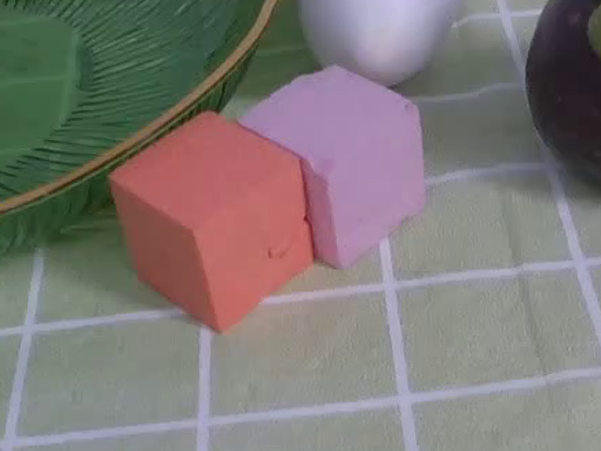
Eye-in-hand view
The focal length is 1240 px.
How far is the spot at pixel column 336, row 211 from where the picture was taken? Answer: 31.3 centimetres
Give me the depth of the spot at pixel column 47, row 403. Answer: 30.3 centimetres
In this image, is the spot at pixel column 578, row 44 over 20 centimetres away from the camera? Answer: Yep
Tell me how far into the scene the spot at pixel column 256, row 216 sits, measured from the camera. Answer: 30.5 centimetres
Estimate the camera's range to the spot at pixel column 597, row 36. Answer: 30.5 centimetres
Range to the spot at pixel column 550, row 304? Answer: 30.7 centimetres
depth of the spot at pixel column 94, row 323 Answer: 32.3 centimetres
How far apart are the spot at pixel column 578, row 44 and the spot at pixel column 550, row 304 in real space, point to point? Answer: 6.3 centimetres
